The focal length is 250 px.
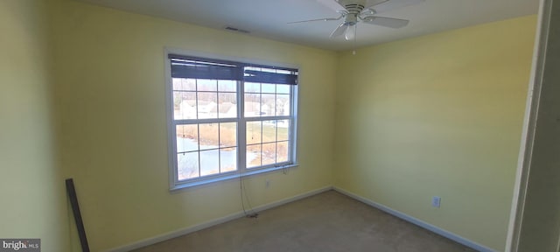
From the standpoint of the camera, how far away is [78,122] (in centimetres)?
217

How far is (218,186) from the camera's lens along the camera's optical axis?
3041 millimetres

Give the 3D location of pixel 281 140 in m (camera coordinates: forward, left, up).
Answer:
(3.69, -0.02, -0.22)

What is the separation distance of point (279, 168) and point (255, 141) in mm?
567

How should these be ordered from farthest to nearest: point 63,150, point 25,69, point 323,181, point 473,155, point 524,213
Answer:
point 323,181 → point 473,155 → point 63,150 → point 25,69 → point 524,213

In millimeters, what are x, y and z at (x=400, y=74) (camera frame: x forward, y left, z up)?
(3189, -1558, 663)

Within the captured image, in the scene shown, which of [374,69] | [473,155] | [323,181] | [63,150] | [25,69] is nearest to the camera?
[25,69]

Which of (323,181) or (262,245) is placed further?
(323,181)

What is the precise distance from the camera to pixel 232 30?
9.27 feet

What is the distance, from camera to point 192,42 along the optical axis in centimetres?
266

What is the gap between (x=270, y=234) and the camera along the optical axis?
2.85m

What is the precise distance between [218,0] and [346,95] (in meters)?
2.54

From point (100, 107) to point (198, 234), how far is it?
169 cm

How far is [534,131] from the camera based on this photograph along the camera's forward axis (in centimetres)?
37

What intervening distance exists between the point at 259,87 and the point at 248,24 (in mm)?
922

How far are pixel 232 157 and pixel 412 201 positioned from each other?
240 centimetres

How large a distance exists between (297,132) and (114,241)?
252 centimetres

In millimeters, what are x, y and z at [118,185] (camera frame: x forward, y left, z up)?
(2420, 1586, -589)

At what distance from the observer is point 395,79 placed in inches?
128

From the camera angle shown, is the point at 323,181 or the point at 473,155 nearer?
the point at 473,155

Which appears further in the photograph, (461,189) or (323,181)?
(323,181)

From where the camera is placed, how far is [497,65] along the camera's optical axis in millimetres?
2398

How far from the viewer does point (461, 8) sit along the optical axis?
205 centimetres
